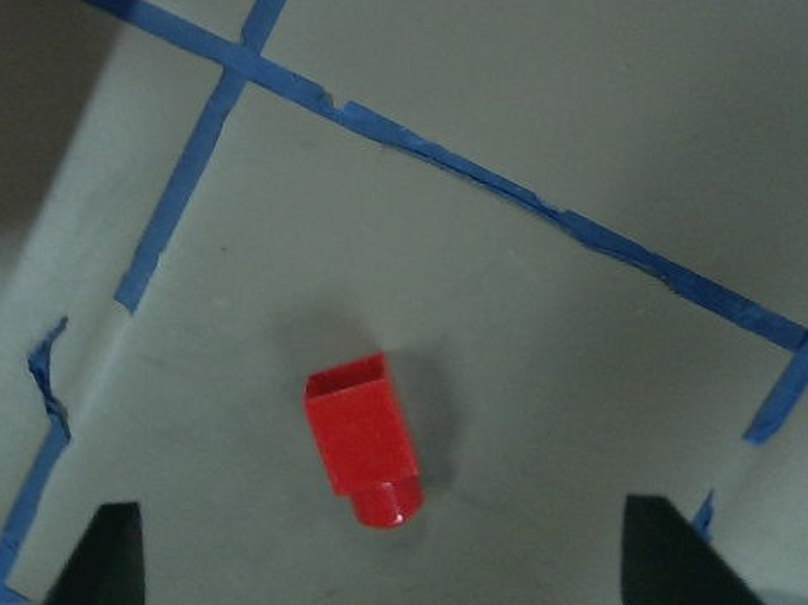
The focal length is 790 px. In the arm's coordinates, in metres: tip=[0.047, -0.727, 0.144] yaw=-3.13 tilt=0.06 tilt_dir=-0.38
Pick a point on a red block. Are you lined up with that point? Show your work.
Red block: pixel (352, 407)
Spot straight below the gripper: (375, 382)
Offset right in the image: about -0.008 m
Offset up in the image: about -0.009 m
Image right, in the arm's axes = (cos(yaw), sin(yaw)) = (cos(-3.13), sin(-3.13)) = (-1.000, -0.012)
Image up, in the arm's axes = (-sin(yaw), cos(yaw)) = (0.012, -1.000)
Move = offset right * image right + offset up * image up = -0.008 * (-1.000, -0.012) + (-0.009) * (0.012, -1.000) = (0.008, 0.009) m
Goal = tip + move = (0.047, -0.727) + (0.008, 0.009) = (0.055, -0.718) m
Length of the move = sqrt(0.008^2 + 0.009^2) = 0.012 m
Lined up (within 0.02 m)? 0.012 < 0.02, so yes
